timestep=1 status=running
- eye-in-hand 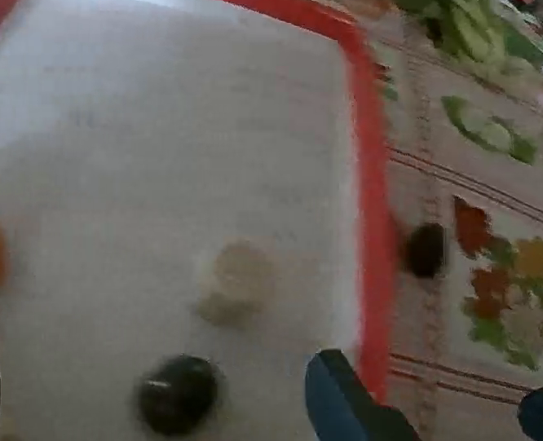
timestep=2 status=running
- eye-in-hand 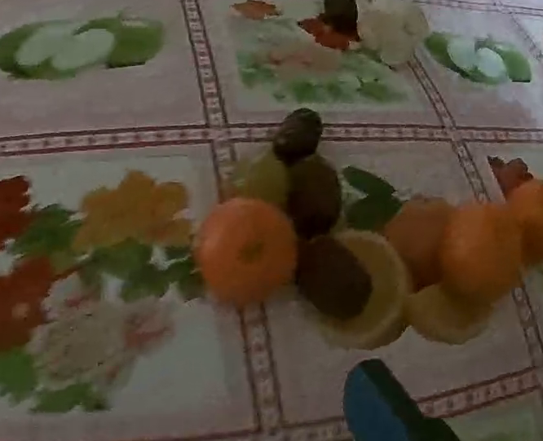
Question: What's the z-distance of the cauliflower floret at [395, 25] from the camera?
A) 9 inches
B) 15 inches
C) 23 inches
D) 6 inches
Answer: A)

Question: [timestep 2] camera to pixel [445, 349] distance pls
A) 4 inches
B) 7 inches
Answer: B)

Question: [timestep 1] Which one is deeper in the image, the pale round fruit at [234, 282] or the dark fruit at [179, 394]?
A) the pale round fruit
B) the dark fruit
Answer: A)

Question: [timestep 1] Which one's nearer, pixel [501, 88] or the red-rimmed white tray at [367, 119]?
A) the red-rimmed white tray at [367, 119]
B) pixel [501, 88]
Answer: A)

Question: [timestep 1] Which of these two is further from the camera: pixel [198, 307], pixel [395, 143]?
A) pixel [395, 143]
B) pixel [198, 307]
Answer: A)

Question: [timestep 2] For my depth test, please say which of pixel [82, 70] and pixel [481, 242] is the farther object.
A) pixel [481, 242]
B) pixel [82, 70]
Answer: B)

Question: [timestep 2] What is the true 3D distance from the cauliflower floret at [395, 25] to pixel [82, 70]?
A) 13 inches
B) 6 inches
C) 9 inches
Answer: B)

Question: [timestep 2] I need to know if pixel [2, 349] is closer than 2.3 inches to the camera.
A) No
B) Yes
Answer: A)

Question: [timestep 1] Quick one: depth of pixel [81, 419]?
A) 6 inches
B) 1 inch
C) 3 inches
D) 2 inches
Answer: A)

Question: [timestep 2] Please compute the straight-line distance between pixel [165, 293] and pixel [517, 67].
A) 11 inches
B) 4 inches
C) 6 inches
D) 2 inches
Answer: A)

